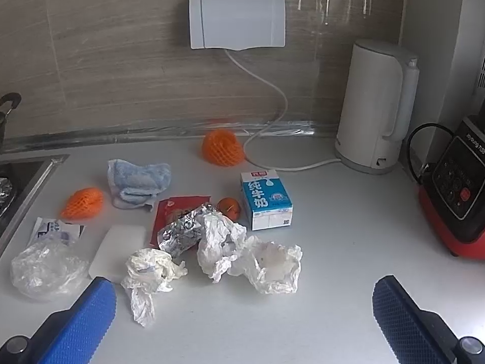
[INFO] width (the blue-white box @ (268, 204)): 71 millimetres.
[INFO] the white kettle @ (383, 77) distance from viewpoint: 486 millimetres.
